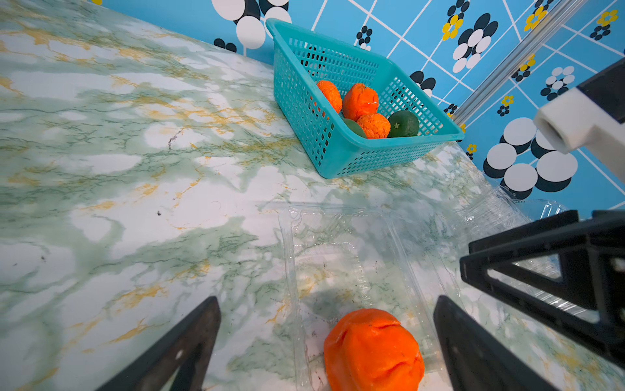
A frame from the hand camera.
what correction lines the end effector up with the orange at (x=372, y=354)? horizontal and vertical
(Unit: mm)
right by 34, down by 81
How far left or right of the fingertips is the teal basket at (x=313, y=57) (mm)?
left by 18
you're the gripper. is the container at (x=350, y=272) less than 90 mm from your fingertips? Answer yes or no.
no
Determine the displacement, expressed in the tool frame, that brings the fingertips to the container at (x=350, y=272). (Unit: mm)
right by 32, down by 114, forward by 122
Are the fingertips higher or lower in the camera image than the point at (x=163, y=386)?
higher
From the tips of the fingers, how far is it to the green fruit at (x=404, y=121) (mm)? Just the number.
439
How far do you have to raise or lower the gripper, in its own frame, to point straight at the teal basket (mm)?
up by 100
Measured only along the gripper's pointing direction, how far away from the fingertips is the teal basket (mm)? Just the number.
403
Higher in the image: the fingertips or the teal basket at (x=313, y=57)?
the teal basket at (x=313, y=57)
